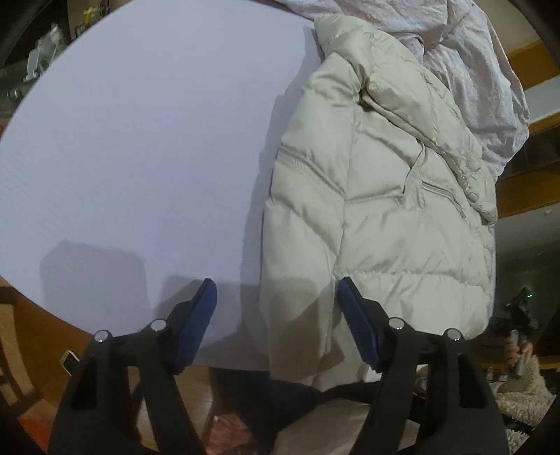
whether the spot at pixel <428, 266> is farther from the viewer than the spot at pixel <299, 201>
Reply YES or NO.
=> YES
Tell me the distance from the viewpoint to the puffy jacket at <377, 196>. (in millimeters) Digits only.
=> 130
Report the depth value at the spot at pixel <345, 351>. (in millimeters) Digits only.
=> 103
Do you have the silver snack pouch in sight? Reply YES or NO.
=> NO
